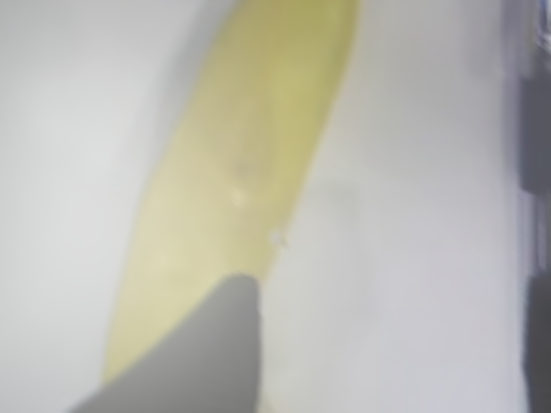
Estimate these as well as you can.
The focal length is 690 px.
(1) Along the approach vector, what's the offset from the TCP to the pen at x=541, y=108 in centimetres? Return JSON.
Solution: {"estimate_cm": 6}
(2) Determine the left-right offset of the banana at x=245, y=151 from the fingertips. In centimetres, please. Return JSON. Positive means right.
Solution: {"right_cm": -3}
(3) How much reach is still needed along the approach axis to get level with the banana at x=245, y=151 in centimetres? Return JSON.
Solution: {"estimate_cm": 4}
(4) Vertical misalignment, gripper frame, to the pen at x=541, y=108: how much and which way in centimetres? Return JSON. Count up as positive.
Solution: {"up_cm": 2}
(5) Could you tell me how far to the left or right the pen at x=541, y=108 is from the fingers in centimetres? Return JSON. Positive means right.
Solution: {"right_cm": 4}
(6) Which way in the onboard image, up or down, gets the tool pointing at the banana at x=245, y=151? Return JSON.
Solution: {"estimate": "up"}
